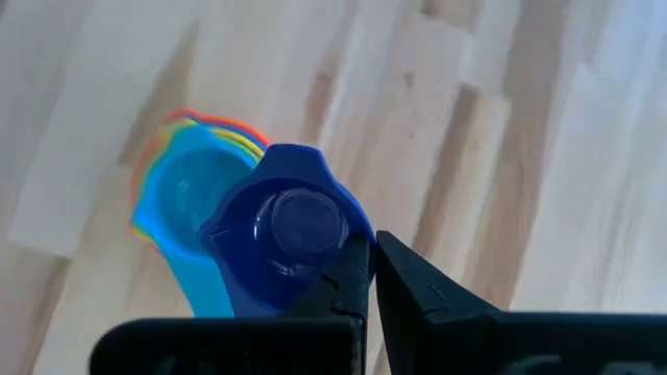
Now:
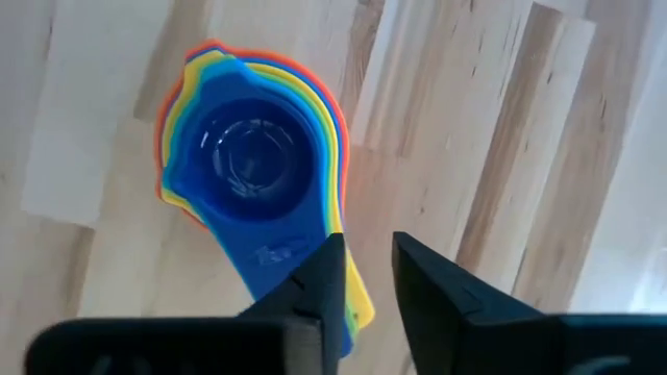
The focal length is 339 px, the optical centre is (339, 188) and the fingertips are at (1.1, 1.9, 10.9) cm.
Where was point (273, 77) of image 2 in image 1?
[227, 138]
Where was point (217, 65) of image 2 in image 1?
[186, 130]
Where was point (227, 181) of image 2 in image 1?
[185, 218]
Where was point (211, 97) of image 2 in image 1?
[178, 151]
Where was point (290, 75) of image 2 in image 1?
[241, 136]
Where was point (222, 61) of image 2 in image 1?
[190, 128]
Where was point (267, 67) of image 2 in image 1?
[225, 131]
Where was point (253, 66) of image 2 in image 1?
[215, 130]
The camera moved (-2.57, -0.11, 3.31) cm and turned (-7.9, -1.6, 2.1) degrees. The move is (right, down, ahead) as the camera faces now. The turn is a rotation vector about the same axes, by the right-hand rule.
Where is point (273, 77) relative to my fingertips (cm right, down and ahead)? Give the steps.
Same point in image 1: (227, 138)
Lens distortion: small
With the camera's turn undone = (227, 138) rotated by (7.9, 1.6, -2.1) degrees = (232, 94)
Shift in x = 232 − 273 = -41 px
Pixels from centre = 232 − 339 = -107 px
Depth = (focal length × move right − pixels from centre × move ahead) / shift = (339 × (-2.57) − (-107) × 3.31) / (-41) = (-871.23 − (-354.17)) / (-41) = -517.06 / (-41) = 12.6 cm
Right of the camera = (x − centre x) × depth / focal length = (273 − 339) × 12.6 / 339 = -2.5 cm
Down from the camera = (y − centre y) × depth / focal length = (77 − 188) × 12.6 / 339 = -4.1 cm
Offset = (right, down, depth) − fingertips = (-2.5, -4.1, 12.6) − (1.1, 1.9, 10.9) = (-3.6, -6.0, 1.7) cm
Between the fingers? no
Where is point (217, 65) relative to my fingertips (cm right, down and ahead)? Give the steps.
Same point in image 1: (186, 130)
Lens distortion: small
With the camera's turn undone = (186, 130) rotated by (7.9, 1.6, -2.1) degrees = (190, 87)
Shift in x = 190 − 217 = -27 px
Pixels from centre = 190 − 339 = -149 px
Depth = (focal length × move right − pixels from centre × move ahead) / shift = (339 × (-2.57) − (-149) × 3.31) / (-27) = (-871.23 − (-493.19)) / (-27) = -378.04 / (-27) = 14.0 cm
Right of the camera = (x − centre x) × depth / focal length = (217 − 339) × 14.0 / 339 = -5.0 cm
Down from the camera = (y − centre y) × depth / focal length = (65 − 188) × 14.0 / 339 = -5.1 cm
Offset = (right, down, depth) − fingertips = (-5.0, -5.1, 14.0) − (1.1, 1.9, 10.9) = (-6.1, -7.0, 3.1) cm
Between the fingers? no
